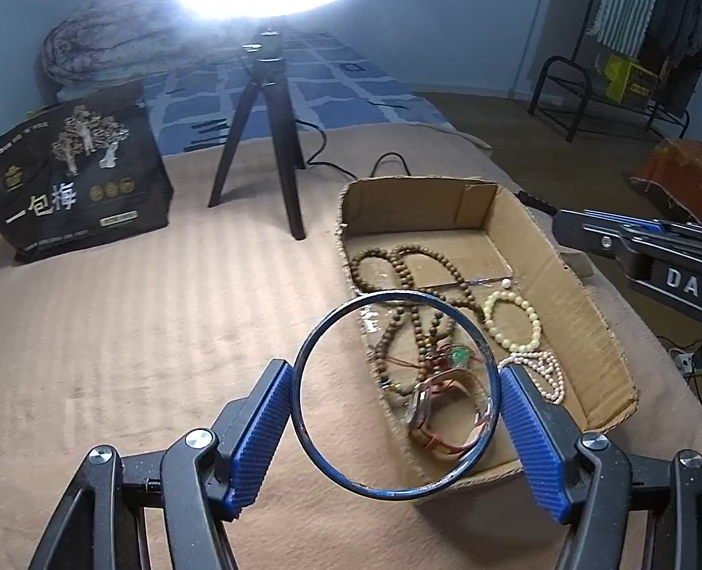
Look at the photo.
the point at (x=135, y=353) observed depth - 26.1 centimetres
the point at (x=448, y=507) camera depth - 19.8 centimetres
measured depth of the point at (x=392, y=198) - 33.8 centimetres
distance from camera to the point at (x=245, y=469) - 7.5 centimetres
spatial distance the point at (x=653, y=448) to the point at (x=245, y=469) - 33.2 centimetres
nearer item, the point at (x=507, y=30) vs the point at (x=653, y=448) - The point at (x=653, y=448)
